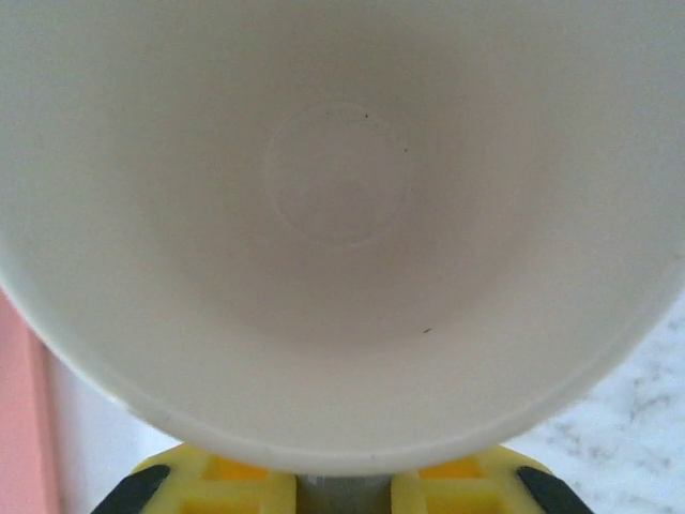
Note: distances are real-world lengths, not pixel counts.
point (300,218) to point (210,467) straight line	3 inches
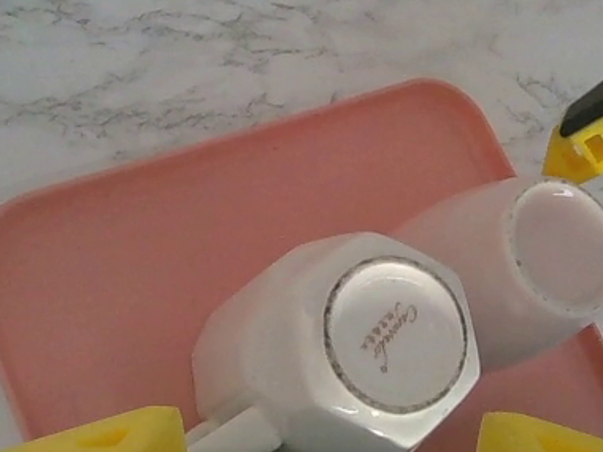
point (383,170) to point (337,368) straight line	7 inches
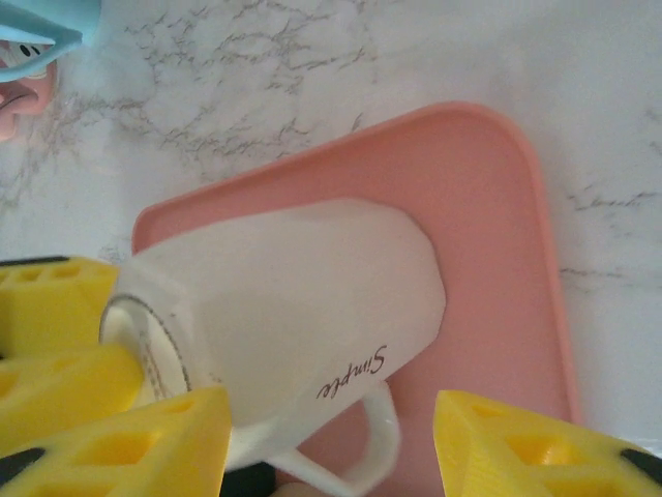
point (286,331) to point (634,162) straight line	5 inches
